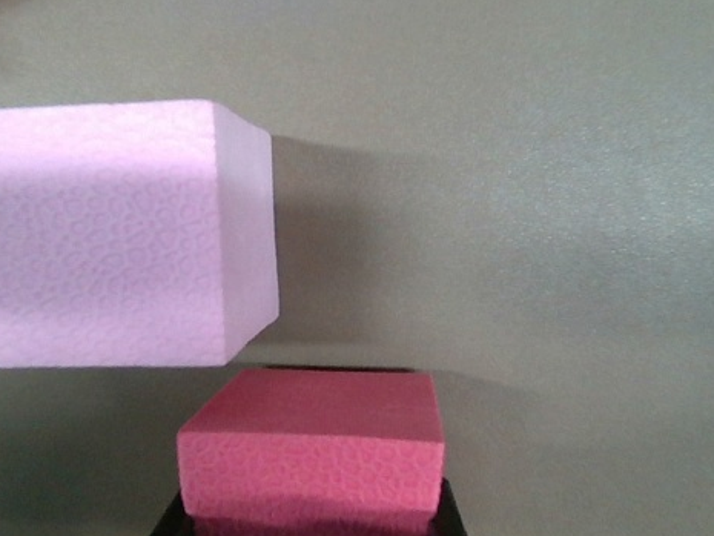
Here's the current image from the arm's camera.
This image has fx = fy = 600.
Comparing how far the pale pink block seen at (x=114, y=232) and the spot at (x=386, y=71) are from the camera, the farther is the spot at (x=386, y=71).
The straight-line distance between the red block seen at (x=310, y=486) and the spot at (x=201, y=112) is 82mm.
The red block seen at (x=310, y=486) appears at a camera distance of 127mm.
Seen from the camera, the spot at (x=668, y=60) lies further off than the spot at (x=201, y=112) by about 59mm.
